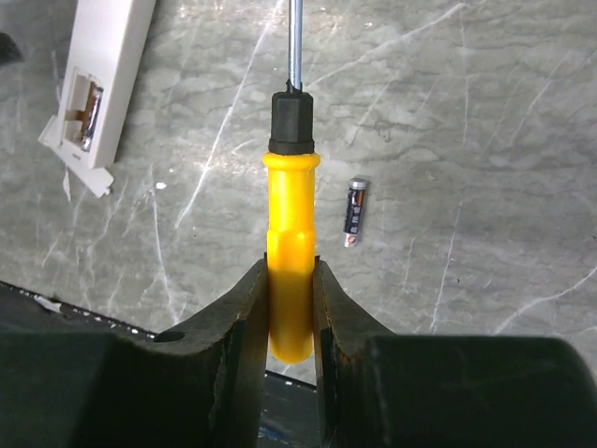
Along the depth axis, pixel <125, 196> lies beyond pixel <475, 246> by 61mm.
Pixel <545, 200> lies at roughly 197mm from the camera.
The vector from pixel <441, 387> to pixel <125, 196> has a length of 286mm.
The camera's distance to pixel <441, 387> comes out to 31mm.
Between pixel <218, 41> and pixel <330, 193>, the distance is 113mm.
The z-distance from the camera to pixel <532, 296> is 216mm.
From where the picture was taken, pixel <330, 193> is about 231mm away.
